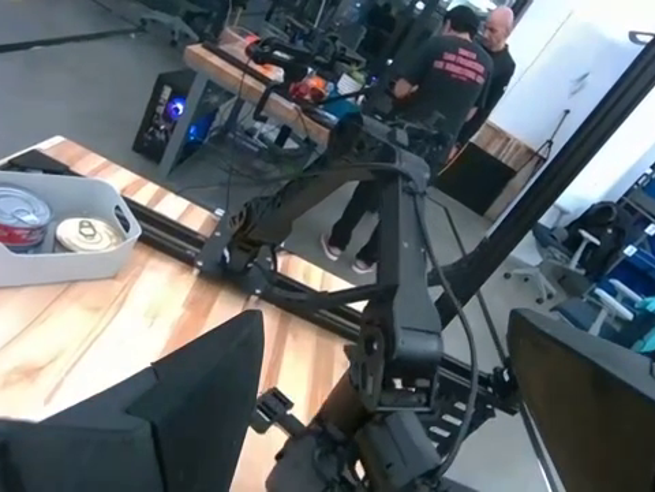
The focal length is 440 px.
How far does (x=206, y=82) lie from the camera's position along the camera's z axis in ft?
6.324

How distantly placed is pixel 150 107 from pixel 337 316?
220.7cm

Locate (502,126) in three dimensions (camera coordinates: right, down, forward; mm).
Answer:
(2000, -1361, 4932)

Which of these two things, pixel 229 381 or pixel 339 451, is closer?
pixel 229 381

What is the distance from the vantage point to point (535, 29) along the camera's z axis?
4372 mm

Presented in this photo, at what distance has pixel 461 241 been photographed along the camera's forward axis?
434.3 centimetres

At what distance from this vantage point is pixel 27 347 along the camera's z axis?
0.517 metres

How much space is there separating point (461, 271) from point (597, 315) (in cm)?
247.4

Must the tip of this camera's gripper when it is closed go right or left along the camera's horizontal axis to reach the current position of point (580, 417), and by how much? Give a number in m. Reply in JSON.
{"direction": "right", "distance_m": 0.030}

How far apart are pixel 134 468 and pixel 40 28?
4208 mm

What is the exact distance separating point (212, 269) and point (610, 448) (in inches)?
28.83

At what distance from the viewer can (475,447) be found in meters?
2.062

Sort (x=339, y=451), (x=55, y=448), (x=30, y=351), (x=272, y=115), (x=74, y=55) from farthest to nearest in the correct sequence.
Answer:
(x=74, y=55) → (x=272, y=115) → (x=30, y=351) → (x=339, y=451) → (x=55, y=448)

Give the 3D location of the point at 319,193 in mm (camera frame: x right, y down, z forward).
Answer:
(-9, -72, 609)

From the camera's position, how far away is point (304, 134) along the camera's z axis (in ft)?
6.228

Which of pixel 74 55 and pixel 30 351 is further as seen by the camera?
pixel 74 55

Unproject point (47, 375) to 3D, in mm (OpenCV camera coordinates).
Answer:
(-310, 143, 501)

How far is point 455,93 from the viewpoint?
2051mm

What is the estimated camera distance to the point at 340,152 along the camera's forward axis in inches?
20.23

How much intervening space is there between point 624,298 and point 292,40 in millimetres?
2559

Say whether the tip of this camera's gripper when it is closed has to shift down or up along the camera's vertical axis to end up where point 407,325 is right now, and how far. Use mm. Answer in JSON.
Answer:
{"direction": "down", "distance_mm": 51}

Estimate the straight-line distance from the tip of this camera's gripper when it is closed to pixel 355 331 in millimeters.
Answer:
731

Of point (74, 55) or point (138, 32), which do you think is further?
point (138, 32)

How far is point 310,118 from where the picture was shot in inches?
74.27

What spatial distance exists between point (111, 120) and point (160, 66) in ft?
4.728

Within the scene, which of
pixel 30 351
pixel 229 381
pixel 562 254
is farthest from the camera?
pixel 562 254

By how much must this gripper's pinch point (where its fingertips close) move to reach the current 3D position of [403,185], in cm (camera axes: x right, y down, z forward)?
(6.2, -8.2, 34.3)
